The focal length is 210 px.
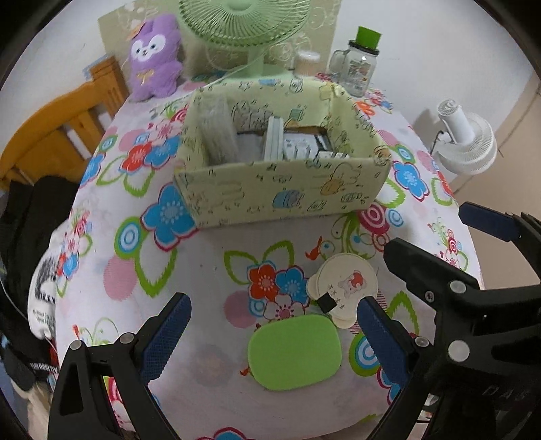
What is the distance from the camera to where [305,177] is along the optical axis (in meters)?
0.167

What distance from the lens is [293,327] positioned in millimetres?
190

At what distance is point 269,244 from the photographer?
22.9cm

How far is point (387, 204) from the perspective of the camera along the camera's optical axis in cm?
26.5

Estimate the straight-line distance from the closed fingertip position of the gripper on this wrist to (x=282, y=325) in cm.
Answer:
8.0

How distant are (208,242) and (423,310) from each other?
11.18 inches

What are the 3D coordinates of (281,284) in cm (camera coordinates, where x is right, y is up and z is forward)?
(1.0, -5.1, 21.3)

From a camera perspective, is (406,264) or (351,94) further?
(351,94)

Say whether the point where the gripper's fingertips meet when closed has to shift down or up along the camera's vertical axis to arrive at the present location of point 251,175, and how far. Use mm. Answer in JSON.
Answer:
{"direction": "up", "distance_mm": 81}

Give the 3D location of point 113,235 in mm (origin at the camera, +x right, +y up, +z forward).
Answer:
(-214, 2, 219)

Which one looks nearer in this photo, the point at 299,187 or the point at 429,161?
the point at 299,187

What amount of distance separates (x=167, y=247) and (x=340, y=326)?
0.209 meters

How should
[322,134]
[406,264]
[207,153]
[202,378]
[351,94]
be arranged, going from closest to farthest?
[406,264] → [202,378] → [207,153] → [322,134] → [351,94]

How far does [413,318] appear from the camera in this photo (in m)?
0.202

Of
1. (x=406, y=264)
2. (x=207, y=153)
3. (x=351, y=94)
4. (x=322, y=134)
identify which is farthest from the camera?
(x=351, y=94)

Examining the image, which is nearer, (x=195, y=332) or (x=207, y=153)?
(x=195, y=332)

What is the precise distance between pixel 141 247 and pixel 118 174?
0.502ft

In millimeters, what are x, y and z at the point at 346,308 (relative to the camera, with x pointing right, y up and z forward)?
(76, -75, 197)

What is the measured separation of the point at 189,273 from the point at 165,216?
83 millimetres

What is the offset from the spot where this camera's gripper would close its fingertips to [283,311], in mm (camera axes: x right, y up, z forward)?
(11, -42, 71)

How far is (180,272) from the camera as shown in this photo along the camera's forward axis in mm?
209

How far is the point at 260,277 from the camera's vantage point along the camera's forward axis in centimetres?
21.3

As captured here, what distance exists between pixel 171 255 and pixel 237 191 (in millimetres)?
113

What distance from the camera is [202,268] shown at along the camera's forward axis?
0.697ft

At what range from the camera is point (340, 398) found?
0.539 ft

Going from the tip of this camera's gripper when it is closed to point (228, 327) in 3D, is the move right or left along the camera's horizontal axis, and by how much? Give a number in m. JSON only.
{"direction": "left", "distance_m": 0.044}

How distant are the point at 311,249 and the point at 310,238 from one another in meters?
0.013
